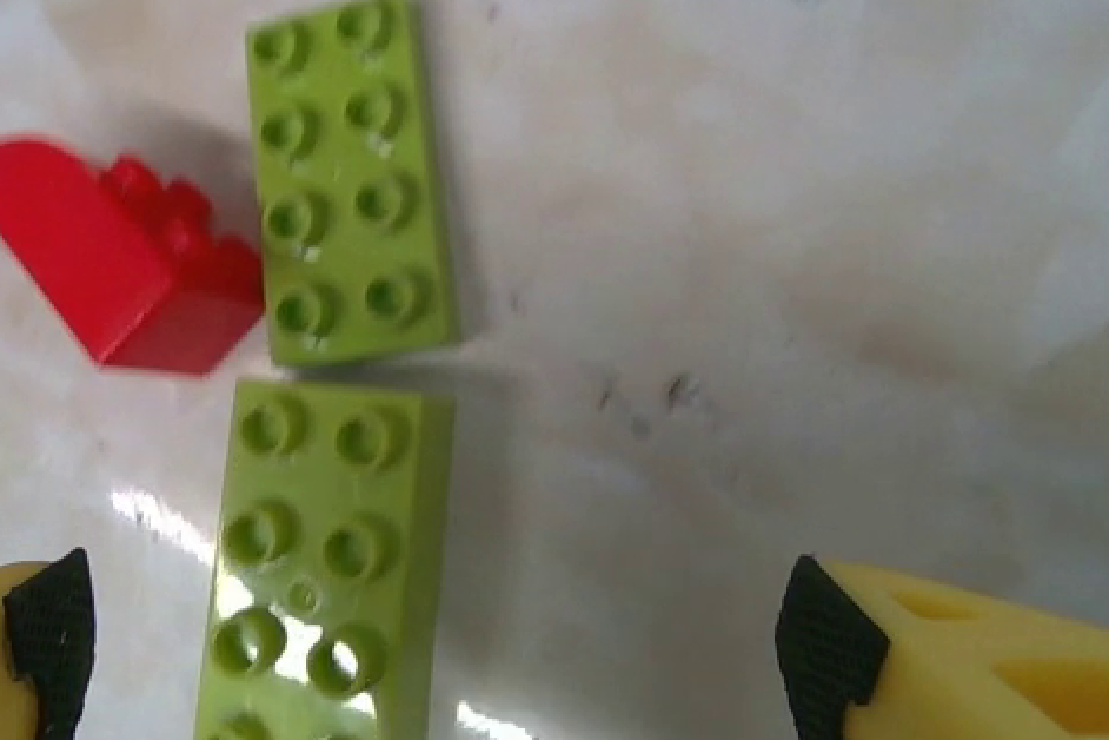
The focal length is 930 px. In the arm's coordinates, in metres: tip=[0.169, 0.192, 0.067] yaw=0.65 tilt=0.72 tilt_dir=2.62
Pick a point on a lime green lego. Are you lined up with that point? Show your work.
Lime green lego: at (335, 493)
Where the gripper would land if lowered straight down: (550, 548)
Error right in the image ≈ -0.028 m
Error up in the image ≈ 0.009 m
Image right, in the arm's axes = (cos(yaw), sin(yaw)) = (cos(0.65), sin(0.65)) = (0.796, 0.605)
Image up, in the arm's axes = (-sin(yaw), cos(yaw)) = (-0.605, 0.796)
Move = error right × image right + error up × image up = -0.028 × (0.796, 0.605) + 0.009 × (-0.605, 0.796) = (-0.028, -0.010) m
Goal = tip + move = (0.169, 0.192) + (-0.028, -0.010) = (0.141, 0.182) m
Distance to move = √((-0.028)² + (-0.010)²) = 0.030 m
Lined up (within 0.02 m)? 0.030 ≥ 0.02, so no
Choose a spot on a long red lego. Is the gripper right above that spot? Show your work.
Long red lego: at (156, 293)
Where the gripper would land if lowered straight down: (550, 548)
Error right in the image ≈ -0.055 m
Error up in the image ≈ 0.039 m
Image right, in the arm's axes = (cos(yaw), sin(yaw)) = (cos(0.65), sin(0.65)) = (0.796, 0.605)
Image up, in the arm's axes = (-sin(yaw), cos(yaw)) = (-0.605, 0.796)
Move = error right × image right + error up × image up = -0.055 × (0.796, 0.605) + 0.039 × (-0.605, 0.796) = (-0.067, -0.002) m
Goal = tip + move = (0.169, 0.192) + (-0.067, -0.002) = (0.102, 0.190) m
Distance to move = √((-0.067)² + (-0.002)²) = 0.067 m
Lined up (within 0.02 m)? 0.067 ≥ 0.02, so no
